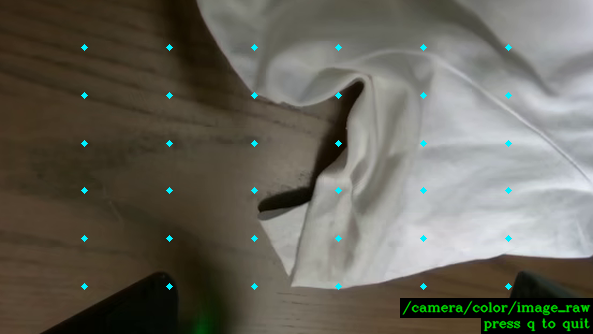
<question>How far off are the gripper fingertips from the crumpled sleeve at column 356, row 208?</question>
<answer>Roughly 2.6 inches.</answer>
